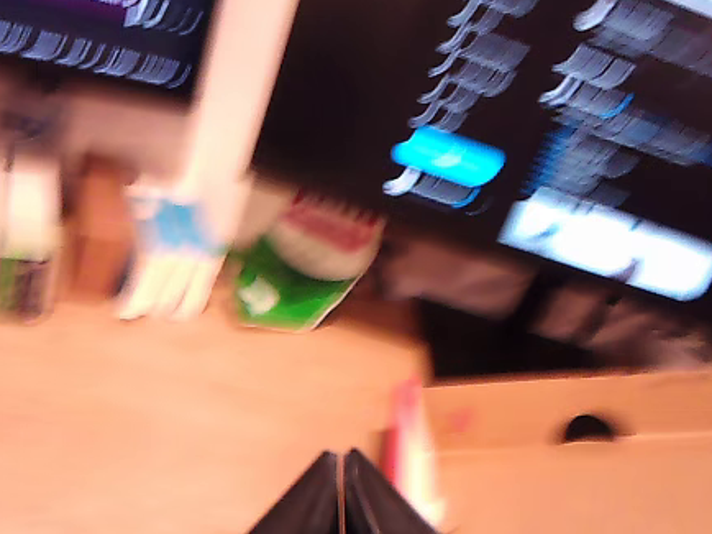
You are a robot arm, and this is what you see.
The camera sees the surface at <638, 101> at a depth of 511 mm.
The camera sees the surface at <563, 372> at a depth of 660 mm.
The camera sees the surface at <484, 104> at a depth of 508 mm.
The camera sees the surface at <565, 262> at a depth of 546 mm.
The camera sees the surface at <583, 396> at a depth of 466 mm.
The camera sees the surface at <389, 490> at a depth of 111 mm.
